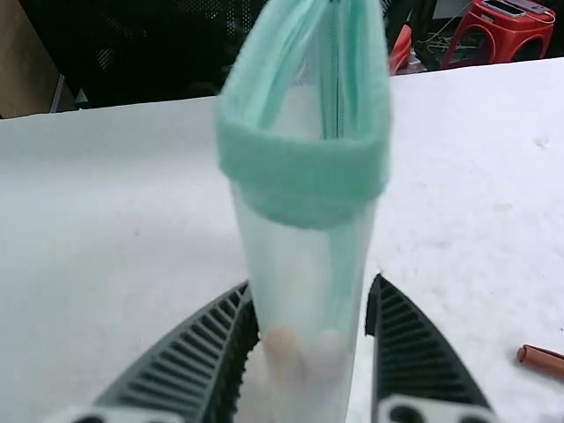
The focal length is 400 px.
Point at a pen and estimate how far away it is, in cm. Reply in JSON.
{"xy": [539, 358], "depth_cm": 25.9}
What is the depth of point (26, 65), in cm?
135.3
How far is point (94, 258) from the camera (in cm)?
33.0
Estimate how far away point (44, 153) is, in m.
0.422
